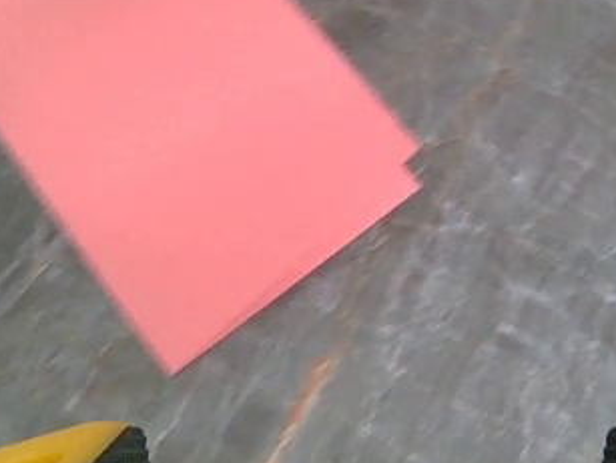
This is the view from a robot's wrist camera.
the surface at [448, 33] z distance from camera (cm) = 26.1
the surface at [81, 391] compared to the surface at [444, 15], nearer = surface at [81, 391]
viewer distance to the surface at [424, 453] (cm) = 22.7
dist the surface at [400, 231] to the surface at [448, 33] (cm) = 7.2
the surface at [438, 393] depth (from camera) (cm) = 23.1
the surface at [400, 231] distance to camera (cm) = 24.2
depth reading for the surface at [322, 19] (cm) = 25.9
